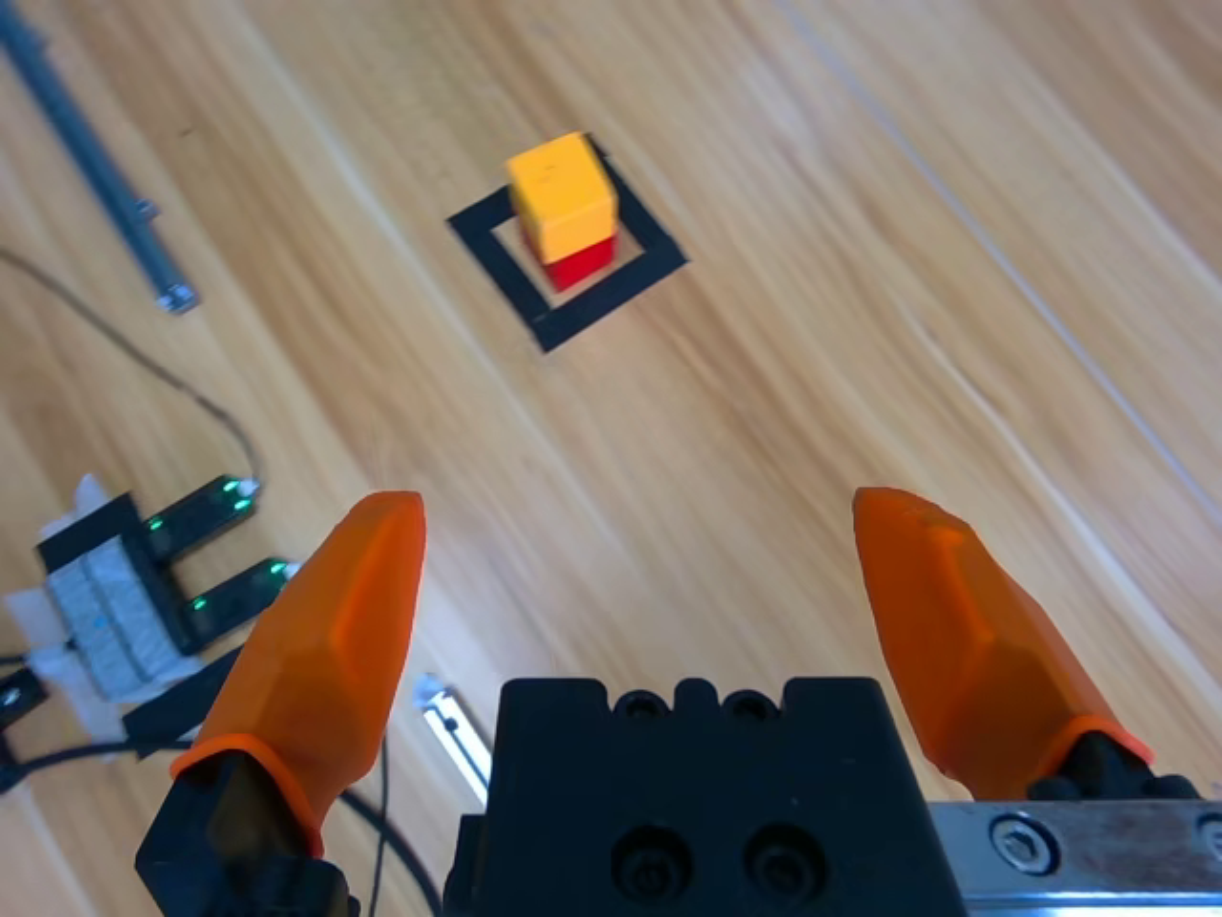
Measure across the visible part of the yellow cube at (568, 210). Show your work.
Real size ≈ 5.2 cm
Edge pixels: (541, 147), (585, 249)
Apparent size = √((585 - 541)² + (249 - 147)²) = 111 px
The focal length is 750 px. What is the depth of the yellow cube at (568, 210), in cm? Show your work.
Depth = focal length × real size / apparent size = 750 × 5.2 / 111 = 35.1 cm
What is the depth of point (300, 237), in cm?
43.2
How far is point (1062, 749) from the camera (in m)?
0.091
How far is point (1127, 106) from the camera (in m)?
0.467
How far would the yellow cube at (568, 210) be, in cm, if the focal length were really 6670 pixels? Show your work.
Depth = focal length × real size / apparent size = 6670 × 5.2 / 111 = 312.5 cm
